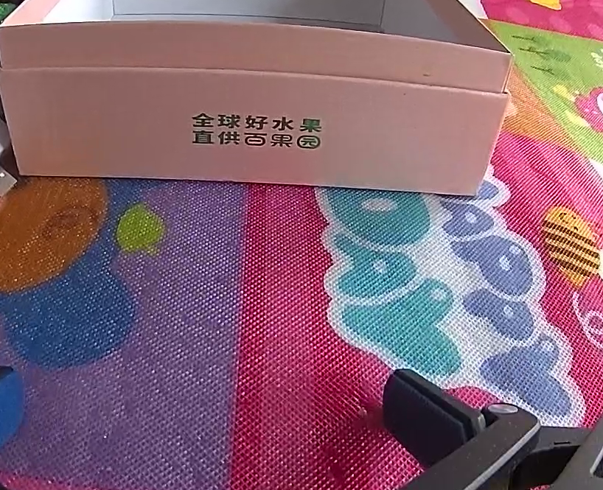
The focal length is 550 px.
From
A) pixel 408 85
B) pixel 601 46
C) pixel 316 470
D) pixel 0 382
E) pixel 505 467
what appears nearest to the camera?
pixel 505 467

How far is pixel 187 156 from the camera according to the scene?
207 millimetres

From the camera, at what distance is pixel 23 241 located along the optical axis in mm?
181

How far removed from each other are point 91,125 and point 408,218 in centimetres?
12.8

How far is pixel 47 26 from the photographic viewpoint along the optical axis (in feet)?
0.540

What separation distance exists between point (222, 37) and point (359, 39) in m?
0.048

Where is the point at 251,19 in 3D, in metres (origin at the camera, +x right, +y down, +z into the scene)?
(-0.030, -0.154, 0.353)

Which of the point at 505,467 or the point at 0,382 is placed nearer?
the point at 505,467

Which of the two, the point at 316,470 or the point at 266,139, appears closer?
the point at 316,470

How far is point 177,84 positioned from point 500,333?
141mm

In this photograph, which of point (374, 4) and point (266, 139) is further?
point (374, 4)

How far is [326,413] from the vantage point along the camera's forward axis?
150 mm

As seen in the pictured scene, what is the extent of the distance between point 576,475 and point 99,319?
0.140m

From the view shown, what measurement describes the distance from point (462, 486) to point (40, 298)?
0.144 metres

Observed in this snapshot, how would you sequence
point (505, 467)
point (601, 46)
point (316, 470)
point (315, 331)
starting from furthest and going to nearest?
point (601, 46) → point (315, 331) → point (316, 470) → point (505, 467)

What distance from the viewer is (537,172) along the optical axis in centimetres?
25.6

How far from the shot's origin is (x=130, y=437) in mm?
135

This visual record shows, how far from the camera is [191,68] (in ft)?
0.600

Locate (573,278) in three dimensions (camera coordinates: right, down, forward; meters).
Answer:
(0.111, 0.013, 0.203)

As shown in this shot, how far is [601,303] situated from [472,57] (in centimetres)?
10.7

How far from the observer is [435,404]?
4.38 inches

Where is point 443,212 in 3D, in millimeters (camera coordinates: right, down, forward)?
(59, -13, 222)

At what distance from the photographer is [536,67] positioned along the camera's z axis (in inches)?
14.99
